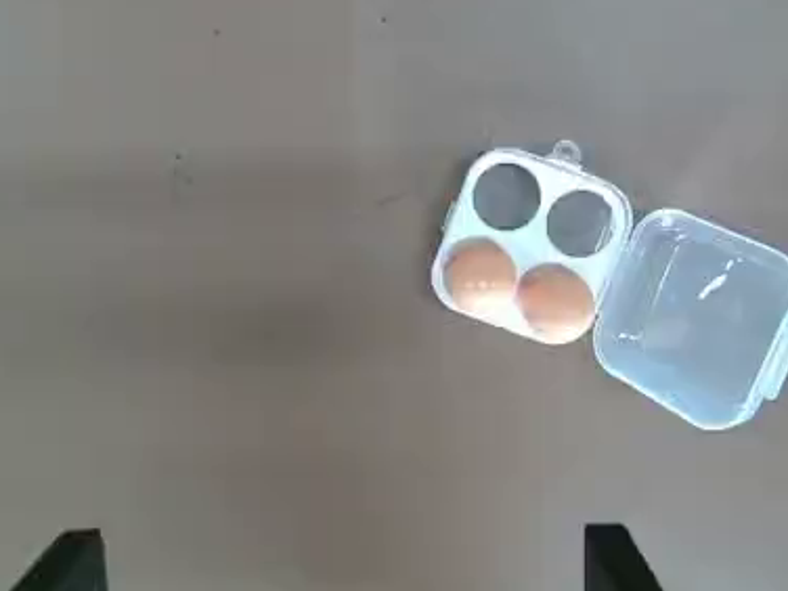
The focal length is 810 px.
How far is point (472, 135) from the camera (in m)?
0.503
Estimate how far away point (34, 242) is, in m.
0.535
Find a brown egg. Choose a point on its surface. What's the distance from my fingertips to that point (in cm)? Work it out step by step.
Where the fingertips would meet: at (352, 531), depth ≈ 15.6 cm
Brown egg: at (554, 296), depth ≈ 45.5 cm
Forward = object depth − fingertip depth = 45.5 − 15.6 = 29.9 cm
Right of the fingertips ≈ 9.7 cm
Down from the fingertips ≈ -2.7 cm
Distance = √(forward² + right² + down²) = √(29.9² + 9.7² + (-2.7)²) = 31.5 cm
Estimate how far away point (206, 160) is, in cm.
51.7
